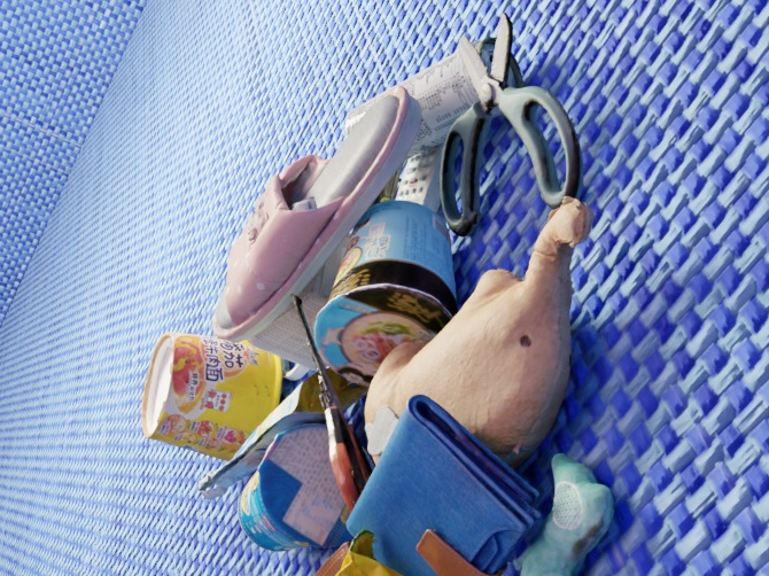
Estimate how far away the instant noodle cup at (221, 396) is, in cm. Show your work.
Edge pixels: (148, 370), (277, 405)
True size across the view ~ 13.5 cm
Apparent size = sqrt((277 - 148)**2 + (405 - 370)**2) = 134 px
Focal length ~ 1050 px
Depth = focal length * true size / apparent size = 1050 * 13.5 / 134 = 105.8 cm
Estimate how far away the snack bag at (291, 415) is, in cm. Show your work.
Edge pixels: (199, 488), (347, 382)
True size across the view ~ 15.7 cm
Apparent size = sqrt((347 - 199)**2 + (488 - 382)**2) = 182 px
Depth = focal length * true size / apparent size = 1050 * 15.7 / 182 = 90.6 cm
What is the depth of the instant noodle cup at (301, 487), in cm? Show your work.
Edge pixels: (296, 426), (296, 548)
True size across the view ~ 9.9 cm
Apparent size = 548 - 426 = 122 px
Depth = focal length * true size / apparent size = 1050 * 9.9 / 122 = 85.2 cm
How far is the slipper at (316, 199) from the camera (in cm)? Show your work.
Edge pixels: (406, 91), (214, 331)
True size across the view ~ 24.8 cm
Apparent size = sqrt((406 - 214)**2 + (331 - 91)**2) = 307 px
Depth = focal length * true size / apparent size = 1050 * 24.8 / 307 = 84.8 cm
